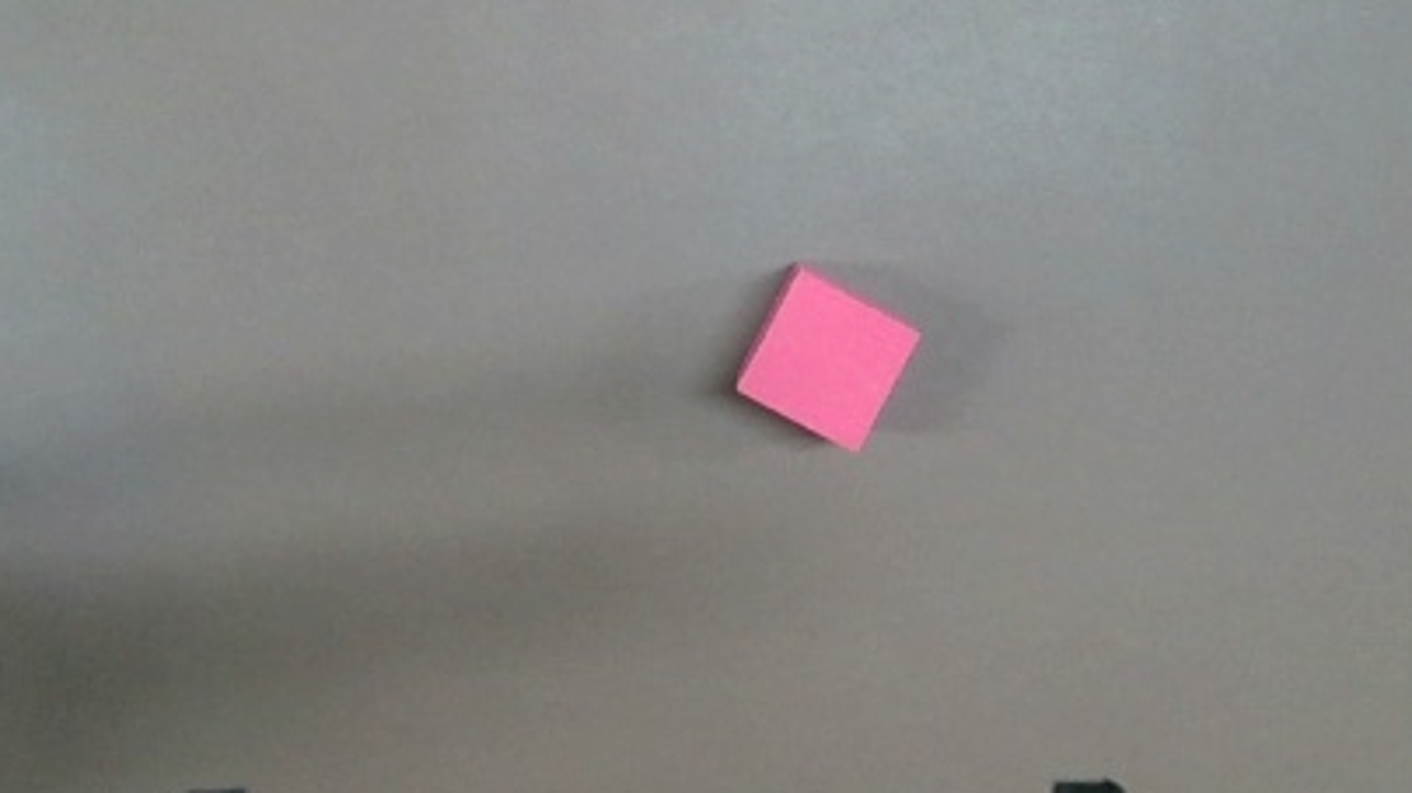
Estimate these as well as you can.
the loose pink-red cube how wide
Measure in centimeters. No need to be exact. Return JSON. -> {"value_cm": 6}
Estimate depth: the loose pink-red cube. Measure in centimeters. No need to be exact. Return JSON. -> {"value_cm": 58}
